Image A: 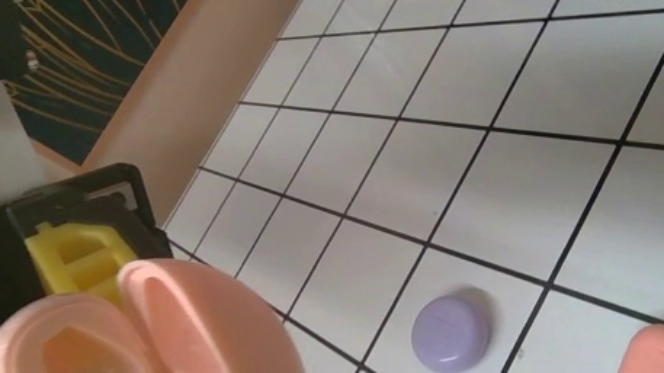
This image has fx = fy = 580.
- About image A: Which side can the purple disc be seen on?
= right
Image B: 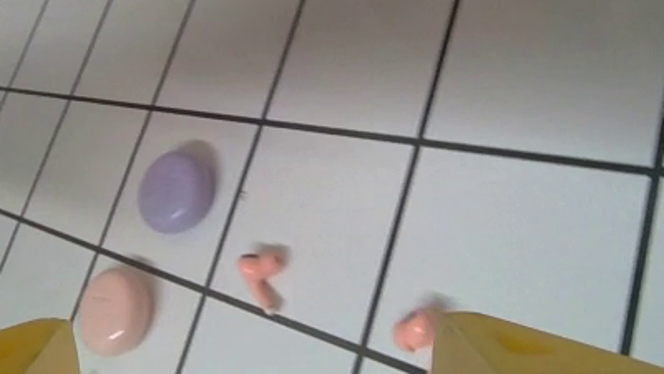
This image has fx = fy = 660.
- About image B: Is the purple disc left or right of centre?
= left
